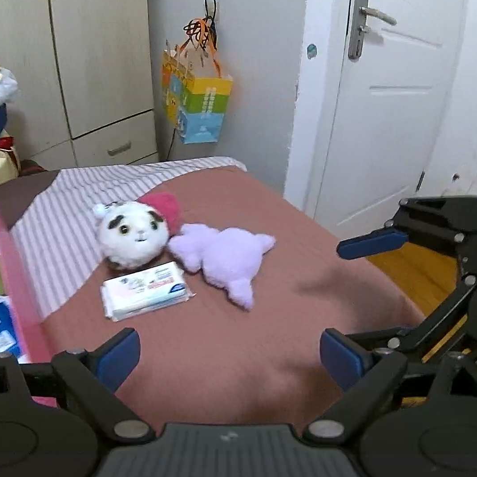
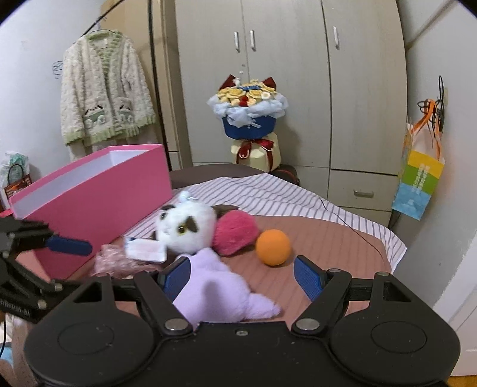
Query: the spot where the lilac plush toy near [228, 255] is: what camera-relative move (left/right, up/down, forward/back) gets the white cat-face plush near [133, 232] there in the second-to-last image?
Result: right by 3.8 inches, down by 0.9 inches and forward by 0.7 inches
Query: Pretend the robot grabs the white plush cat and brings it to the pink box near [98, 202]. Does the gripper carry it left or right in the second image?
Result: left
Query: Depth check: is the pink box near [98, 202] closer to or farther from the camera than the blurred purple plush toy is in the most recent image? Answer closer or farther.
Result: farther
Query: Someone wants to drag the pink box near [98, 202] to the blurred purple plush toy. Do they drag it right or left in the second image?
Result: right
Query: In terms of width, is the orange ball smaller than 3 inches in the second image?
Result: yes
